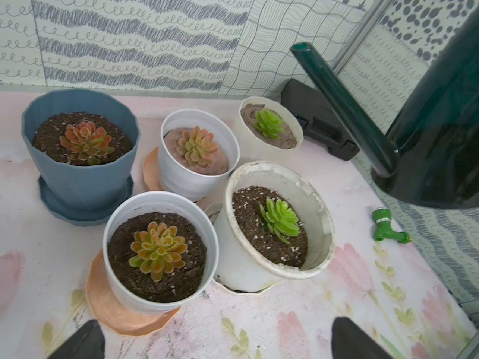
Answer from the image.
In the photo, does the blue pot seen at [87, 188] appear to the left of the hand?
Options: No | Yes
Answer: Yes
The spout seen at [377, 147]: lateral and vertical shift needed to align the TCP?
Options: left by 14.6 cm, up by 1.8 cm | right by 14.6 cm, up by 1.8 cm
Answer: right by 14.6 cm, up by 1.8 cm
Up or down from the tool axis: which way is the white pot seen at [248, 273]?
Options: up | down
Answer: down
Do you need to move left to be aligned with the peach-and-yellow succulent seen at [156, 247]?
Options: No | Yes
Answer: Yes
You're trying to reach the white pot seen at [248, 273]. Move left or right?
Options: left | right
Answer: right
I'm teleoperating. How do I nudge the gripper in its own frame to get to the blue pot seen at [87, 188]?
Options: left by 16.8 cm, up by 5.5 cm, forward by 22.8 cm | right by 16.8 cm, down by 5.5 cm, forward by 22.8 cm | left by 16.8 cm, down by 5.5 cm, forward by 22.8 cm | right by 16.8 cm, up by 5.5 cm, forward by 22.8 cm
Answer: left by 16.8 cm, down by 5.5 cm, forward by 22.8 cm
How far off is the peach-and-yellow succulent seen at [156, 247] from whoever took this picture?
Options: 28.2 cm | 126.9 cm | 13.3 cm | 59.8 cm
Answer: 28.2 cm
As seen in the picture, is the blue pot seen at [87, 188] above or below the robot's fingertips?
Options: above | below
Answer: above
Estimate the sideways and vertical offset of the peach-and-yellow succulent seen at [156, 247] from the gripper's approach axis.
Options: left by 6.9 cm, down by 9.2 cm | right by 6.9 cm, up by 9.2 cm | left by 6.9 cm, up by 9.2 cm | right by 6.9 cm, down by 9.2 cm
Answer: left by 6.9 cm, down by 9.2 cm
